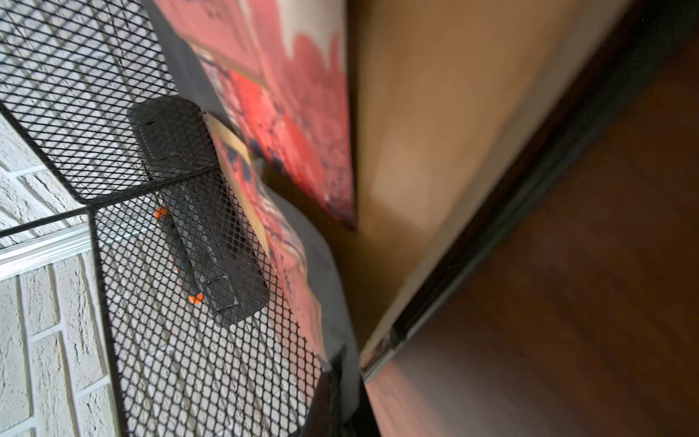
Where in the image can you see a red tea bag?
[291, 248]

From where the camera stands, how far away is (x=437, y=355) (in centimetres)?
7.4

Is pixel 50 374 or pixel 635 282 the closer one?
pixel 635 282

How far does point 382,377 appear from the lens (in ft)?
0.36

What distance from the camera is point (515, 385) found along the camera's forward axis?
5.4 cm

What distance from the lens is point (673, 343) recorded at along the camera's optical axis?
33 mm

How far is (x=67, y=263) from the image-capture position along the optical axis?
49.6 centimetres

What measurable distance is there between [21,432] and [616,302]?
651mm

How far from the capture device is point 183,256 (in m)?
0.30

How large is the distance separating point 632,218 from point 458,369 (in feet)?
0.16

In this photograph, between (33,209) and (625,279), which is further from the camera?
(33,209)

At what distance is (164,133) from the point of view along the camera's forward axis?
27.2 cm

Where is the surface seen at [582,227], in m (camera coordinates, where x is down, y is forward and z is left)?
(0.001, 0.037, -0.030)

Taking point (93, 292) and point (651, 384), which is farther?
point (93, 292)

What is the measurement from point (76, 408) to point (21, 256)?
254mm

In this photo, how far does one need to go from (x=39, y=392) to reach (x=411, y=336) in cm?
60.4

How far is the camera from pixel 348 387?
7.4 centimetres

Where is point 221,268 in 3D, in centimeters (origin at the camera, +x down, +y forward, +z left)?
(5.0, 30.1, 13.7)
